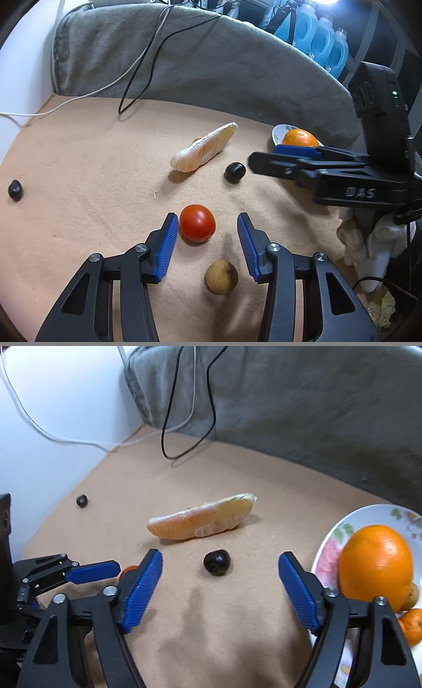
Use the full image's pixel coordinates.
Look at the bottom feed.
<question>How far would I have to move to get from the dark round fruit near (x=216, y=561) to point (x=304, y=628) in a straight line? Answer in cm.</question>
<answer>Straight line: 9.7 cm.</answer>
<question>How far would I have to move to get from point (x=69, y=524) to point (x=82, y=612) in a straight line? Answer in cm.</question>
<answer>Straight line: 28.6 cm.</answer>
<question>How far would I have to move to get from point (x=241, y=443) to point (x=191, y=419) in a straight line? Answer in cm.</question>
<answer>Straight line: 10.7 cm.</answer>
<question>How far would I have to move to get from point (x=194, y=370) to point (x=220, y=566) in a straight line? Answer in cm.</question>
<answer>Straight line: 25.8 cm.</answer>
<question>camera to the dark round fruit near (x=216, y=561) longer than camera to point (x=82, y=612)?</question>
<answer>yes</answer>
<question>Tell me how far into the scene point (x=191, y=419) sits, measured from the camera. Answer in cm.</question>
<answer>Maybe 30.7 cm.</answer>
